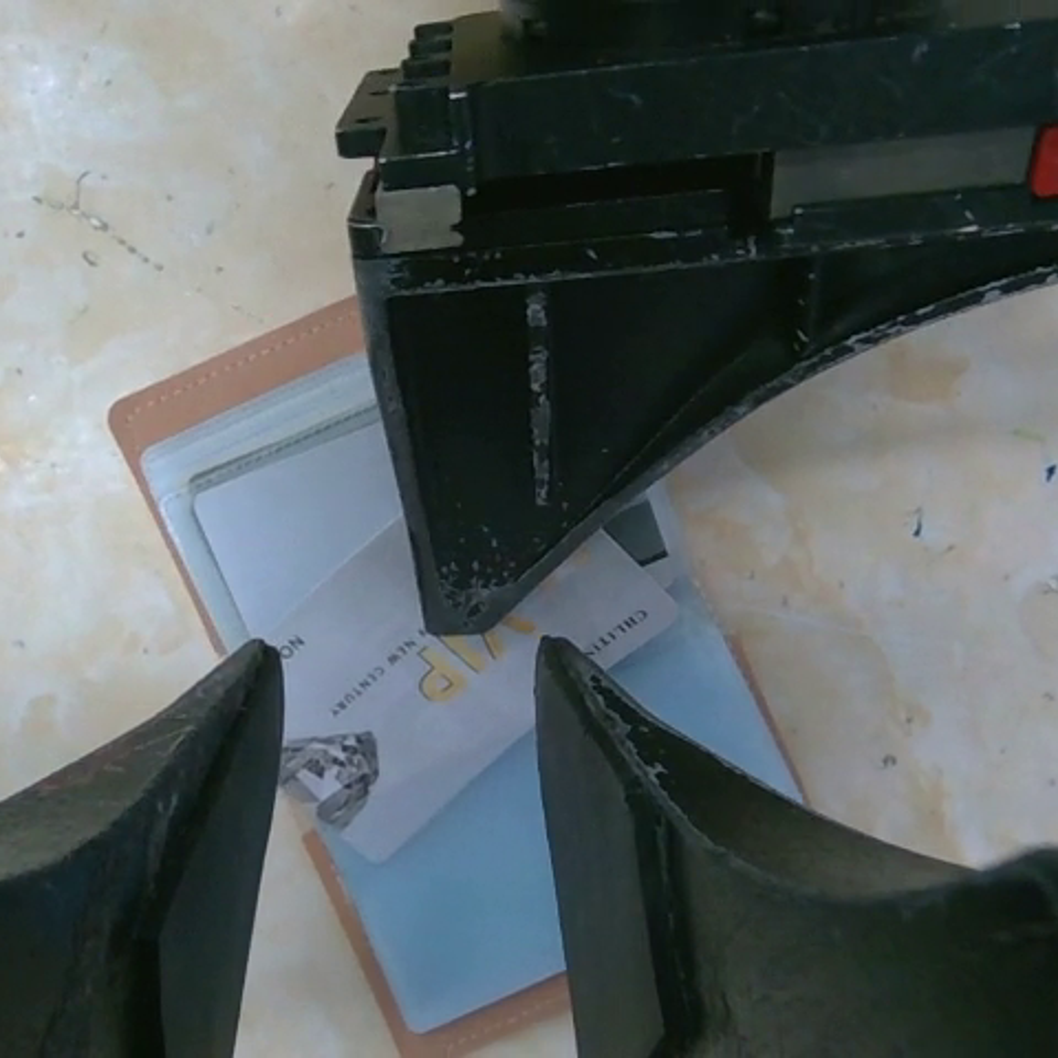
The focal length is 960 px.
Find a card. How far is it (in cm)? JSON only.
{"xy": [408, 704], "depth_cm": 19.6}
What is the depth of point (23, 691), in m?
0.206
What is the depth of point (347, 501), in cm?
18.9
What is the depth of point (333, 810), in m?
0.197
